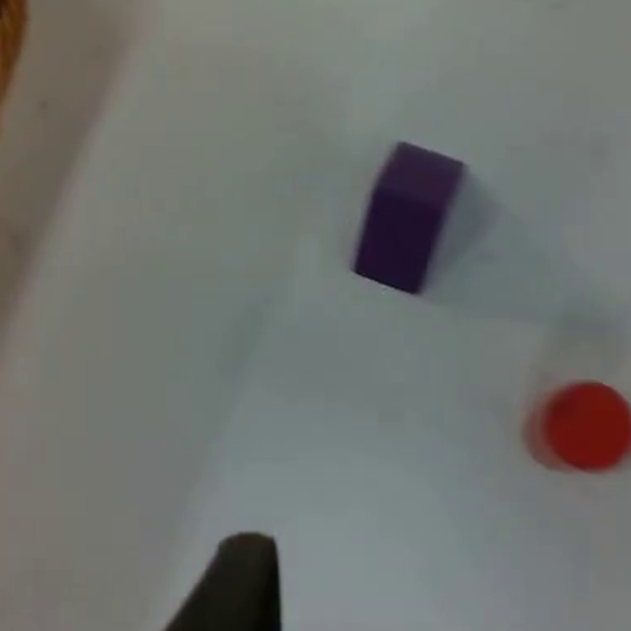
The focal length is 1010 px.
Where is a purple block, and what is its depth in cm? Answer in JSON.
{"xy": [418, 181], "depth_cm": 38.4}
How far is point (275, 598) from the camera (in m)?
0.102
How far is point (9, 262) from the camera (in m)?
0.414
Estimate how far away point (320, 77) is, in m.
0.420
